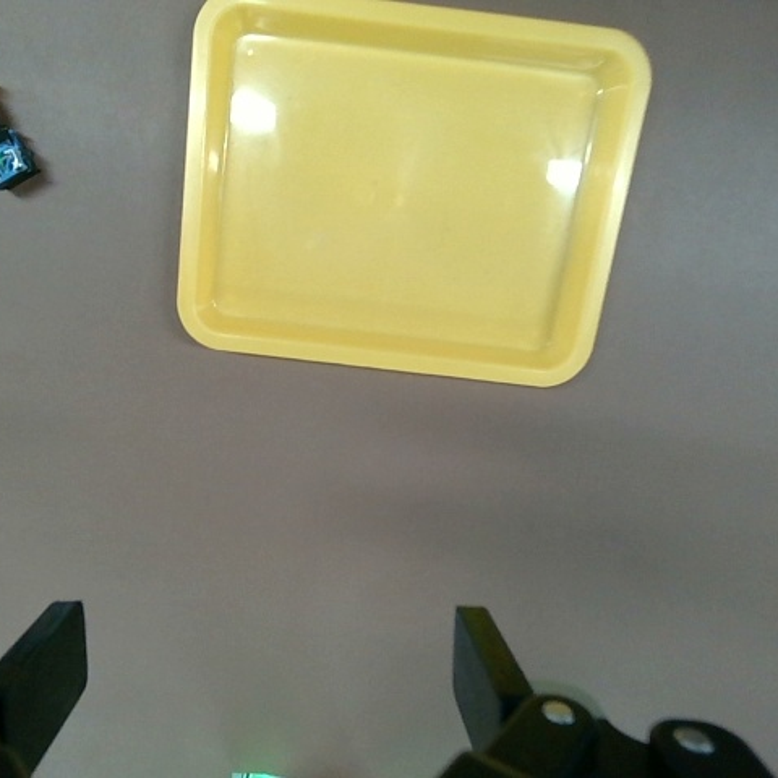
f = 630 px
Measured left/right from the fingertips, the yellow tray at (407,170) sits 8.6 centimetres to the right.
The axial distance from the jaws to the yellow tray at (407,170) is 35.6 centimetres.
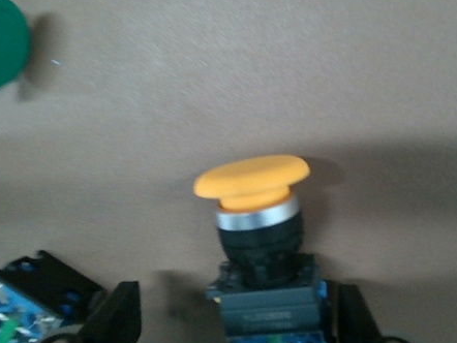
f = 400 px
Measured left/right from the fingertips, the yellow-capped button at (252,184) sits 0.6 centimetres to the right.
